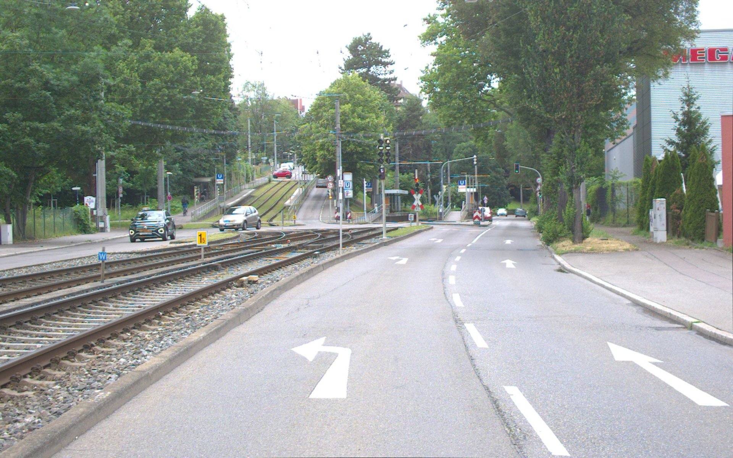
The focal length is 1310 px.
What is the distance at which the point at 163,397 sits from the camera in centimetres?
1018

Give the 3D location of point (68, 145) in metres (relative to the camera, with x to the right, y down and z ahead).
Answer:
(-14.46, -3.85, 64.04)

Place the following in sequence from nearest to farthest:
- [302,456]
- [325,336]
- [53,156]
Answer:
[302,456] → [325,336] → [53,156]

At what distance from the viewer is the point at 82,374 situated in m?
11.8

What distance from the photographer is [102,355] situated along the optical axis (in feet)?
43.9

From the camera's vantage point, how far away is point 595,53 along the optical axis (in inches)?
1657

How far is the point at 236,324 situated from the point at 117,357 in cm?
281

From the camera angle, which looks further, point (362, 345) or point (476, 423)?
point (362, 345)

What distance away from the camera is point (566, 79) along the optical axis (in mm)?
41877

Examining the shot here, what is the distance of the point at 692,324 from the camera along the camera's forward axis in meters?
18.1

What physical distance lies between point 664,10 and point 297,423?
40.1 m

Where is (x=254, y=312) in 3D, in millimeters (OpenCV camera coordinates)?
(-1466, 1177, 17516)

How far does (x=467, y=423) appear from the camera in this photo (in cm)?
917

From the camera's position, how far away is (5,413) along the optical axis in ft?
30.7

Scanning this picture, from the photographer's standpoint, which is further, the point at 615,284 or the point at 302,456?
the point at 615,284

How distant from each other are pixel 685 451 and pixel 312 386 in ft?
12.0

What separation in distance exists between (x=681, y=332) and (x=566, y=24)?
26.2 meters

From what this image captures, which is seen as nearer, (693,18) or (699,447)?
(699,447)

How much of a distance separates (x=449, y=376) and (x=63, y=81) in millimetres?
54711

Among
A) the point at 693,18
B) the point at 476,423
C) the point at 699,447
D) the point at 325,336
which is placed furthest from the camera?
the point at 693,18

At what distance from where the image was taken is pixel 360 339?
14862 millimetres

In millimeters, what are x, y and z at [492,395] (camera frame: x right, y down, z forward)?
(1044, 1383, 10663)

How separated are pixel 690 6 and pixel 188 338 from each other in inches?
1464
